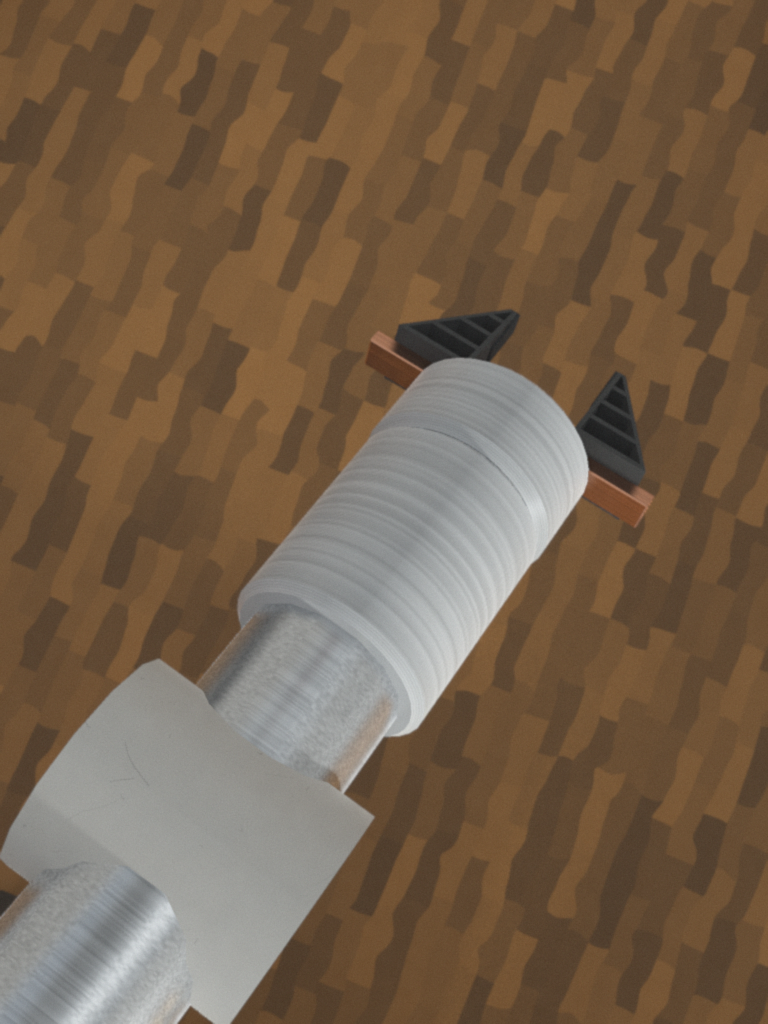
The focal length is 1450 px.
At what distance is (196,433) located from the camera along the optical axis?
142.5cm

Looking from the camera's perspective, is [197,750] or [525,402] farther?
[525,402]

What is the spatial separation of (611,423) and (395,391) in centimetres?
91.5

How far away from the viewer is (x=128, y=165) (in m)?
1.477

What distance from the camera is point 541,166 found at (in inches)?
58.17

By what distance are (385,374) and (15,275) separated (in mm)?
1014

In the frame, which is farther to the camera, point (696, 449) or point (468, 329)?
point (696, 449)

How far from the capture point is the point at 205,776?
1.277ft

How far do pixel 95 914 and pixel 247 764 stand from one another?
5.6 cm

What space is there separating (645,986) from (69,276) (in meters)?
0.881

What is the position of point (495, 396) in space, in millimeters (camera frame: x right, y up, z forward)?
(37, 38, 479)

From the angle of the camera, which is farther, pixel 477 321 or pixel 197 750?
pixel 477 321

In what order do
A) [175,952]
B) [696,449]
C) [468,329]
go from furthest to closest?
[696,449], [468,329], [175,952]

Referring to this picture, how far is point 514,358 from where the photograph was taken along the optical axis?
1.439 meters

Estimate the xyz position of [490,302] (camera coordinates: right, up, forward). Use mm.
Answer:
(107, 210, 1450)

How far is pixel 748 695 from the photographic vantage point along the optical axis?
137.7 cm

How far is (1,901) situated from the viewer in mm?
1284

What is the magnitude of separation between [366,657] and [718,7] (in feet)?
4.171

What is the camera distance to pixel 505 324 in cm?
53.6

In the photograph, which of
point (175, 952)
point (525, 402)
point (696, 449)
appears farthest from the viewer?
point (696, 449)

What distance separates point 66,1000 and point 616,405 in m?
0.287

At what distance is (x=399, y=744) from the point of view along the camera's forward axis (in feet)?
4.489

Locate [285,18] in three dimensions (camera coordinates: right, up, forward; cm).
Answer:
(-10.3, 51.4, 150.8)
